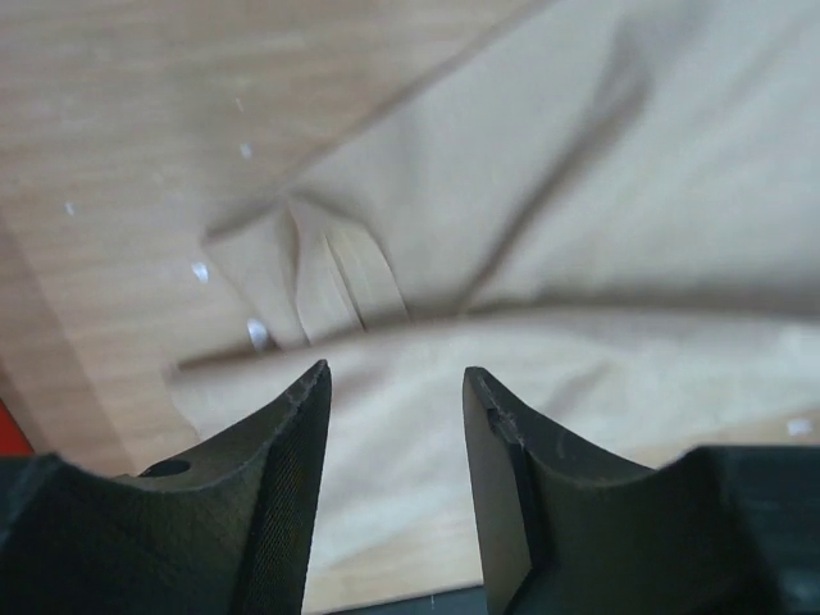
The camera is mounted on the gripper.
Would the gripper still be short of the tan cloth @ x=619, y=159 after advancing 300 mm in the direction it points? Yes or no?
No
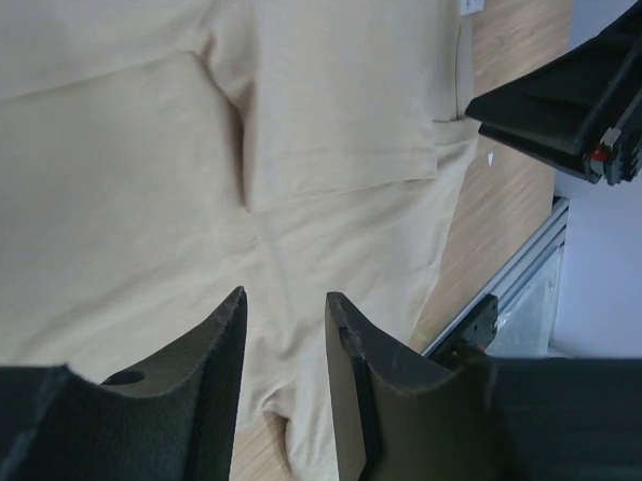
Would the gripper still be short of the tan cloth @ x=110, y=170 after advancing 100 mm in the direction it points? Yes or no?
No
